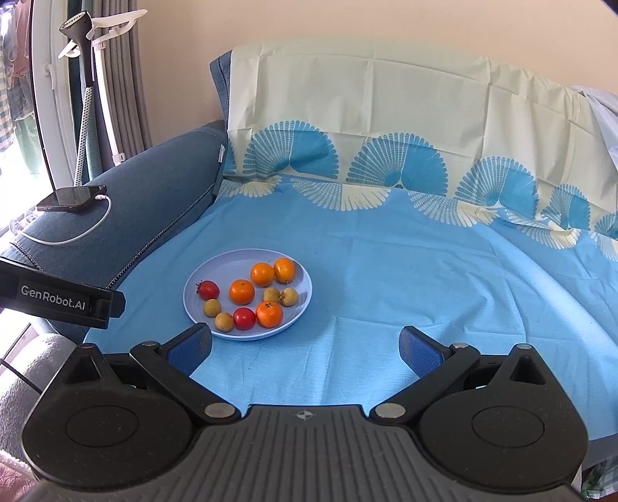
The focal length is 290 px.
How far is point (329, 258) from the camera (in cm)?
50.7
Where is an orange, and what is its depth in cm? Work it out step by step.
Position in the image: (242, 292)
Opposite edges: (228, 292), (254, 292)
Size in pixels = 254 - 228 = 26 px
Real size: about 3.8 cm
Depth = focal length * real size / size in pixels = 290 * 3.8 / 26 = 42.4 cm
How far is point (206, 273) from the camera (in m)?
0.45
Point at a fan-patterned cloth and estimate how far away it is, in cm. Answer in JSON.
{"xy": [386, 127], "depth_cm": 63.9}
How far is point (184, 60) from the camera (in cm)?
77.0
